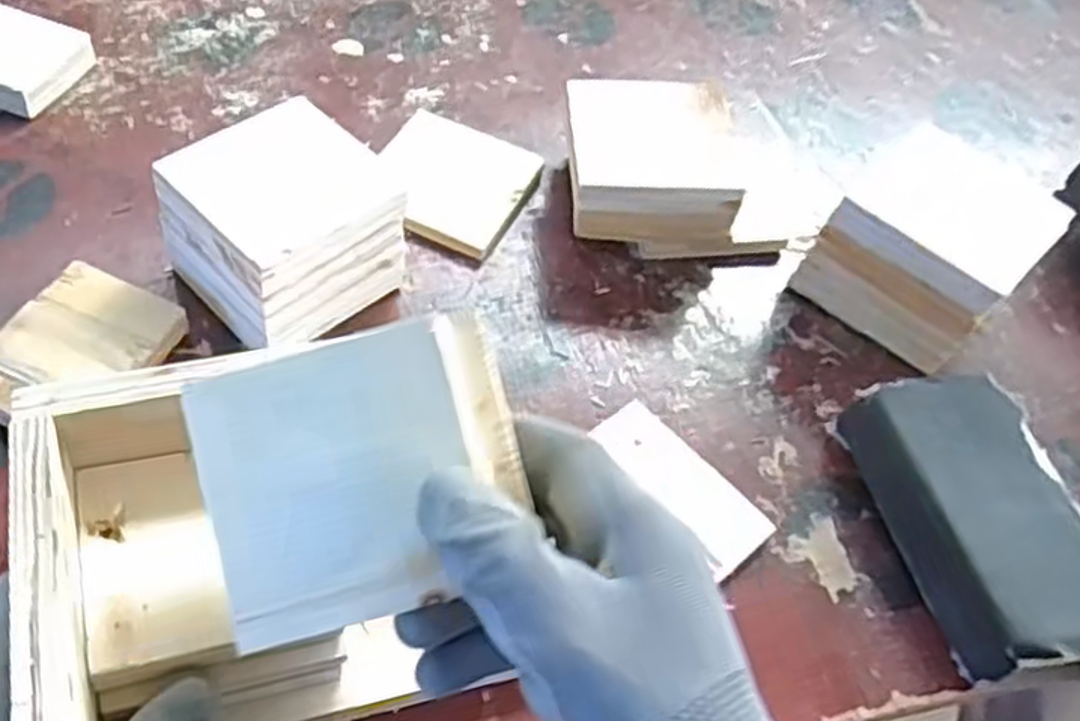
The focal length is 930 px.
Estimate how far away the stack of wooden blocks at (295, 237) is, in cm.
47.8
